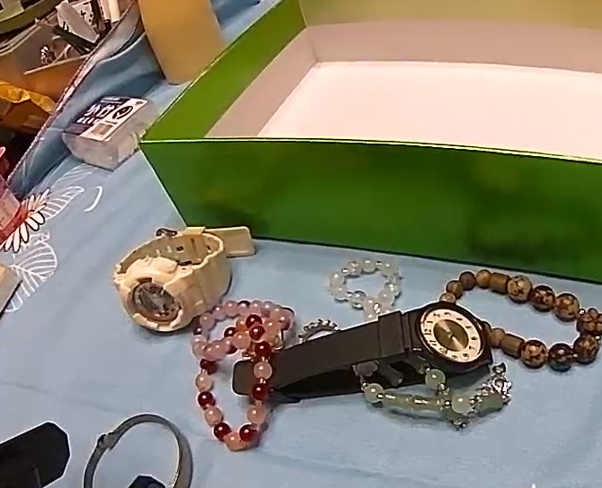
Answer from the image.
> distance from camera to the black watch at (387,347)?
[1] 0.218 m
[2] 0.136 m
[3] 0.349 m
1
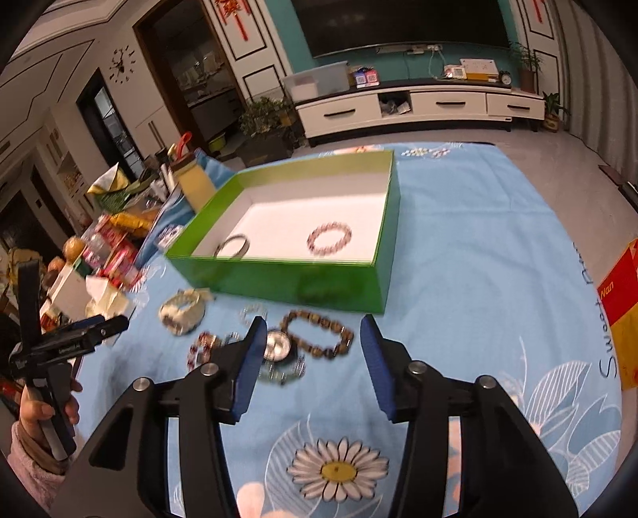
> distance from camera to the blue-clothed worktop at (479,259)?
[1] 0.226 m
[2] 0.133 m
1
